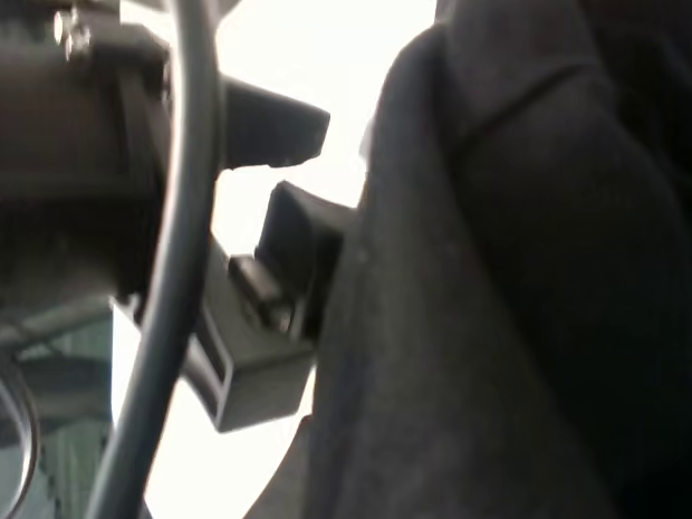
The range from the camera to the spot at 231,63 is 39 centimetres.
The spot at 193,448 is at a depth of 50 centimetres.
Out of the spot at 325,180 and the spot at 219,463, the one further from the camera is the spot at 219,463.
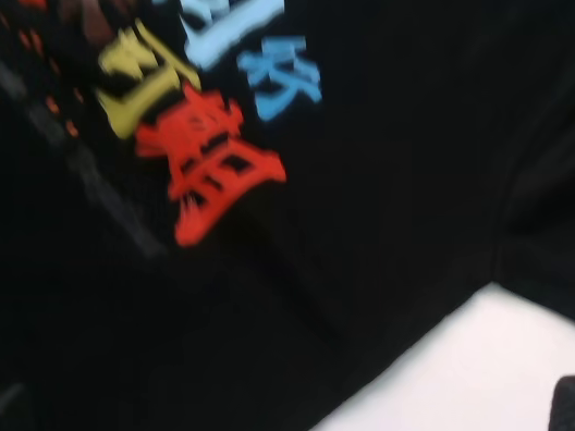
The range from the camera to the spot at 134,161 is 33 centimetres.
The spot at 326,41 is at a depth of 35 centimetres.
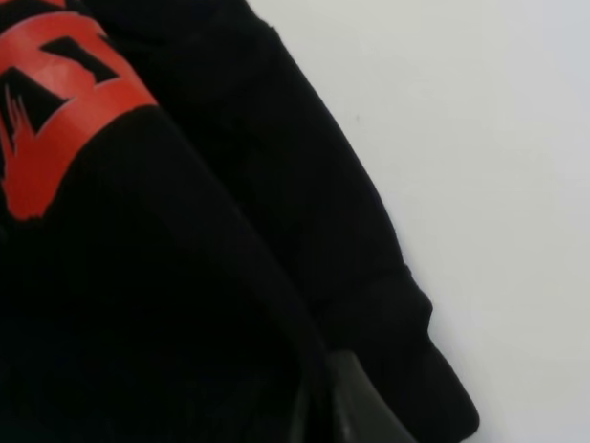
The range from the camera to the spot at 320,307 is 21 centimetres.
The spot at 576,274 is at a depth of 25 centimetres.
